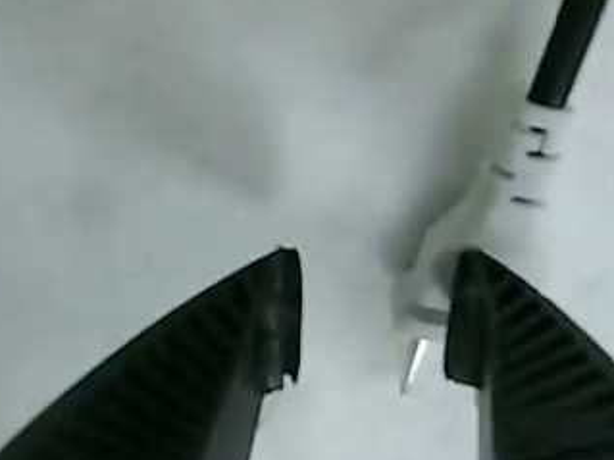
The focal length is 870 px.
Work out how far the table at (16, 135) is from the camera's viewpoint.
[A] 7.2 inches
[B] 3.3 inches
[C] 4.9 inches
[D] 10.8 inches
C
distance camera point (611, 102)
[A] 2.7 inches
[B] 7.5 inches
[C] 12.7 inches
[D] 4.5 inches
D
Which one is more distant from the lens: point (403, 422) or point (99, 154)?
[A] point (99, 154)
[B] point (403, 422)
B
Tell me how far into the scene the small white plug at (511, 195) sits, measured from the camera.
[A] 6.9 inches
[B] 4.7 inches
B
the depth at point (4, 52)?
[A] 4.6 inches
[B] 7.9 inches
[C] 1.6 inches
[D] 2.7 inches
A
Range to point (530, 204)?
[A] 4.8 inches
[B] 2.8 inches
A
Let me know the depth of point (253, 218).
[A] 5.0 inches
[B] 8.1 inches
A
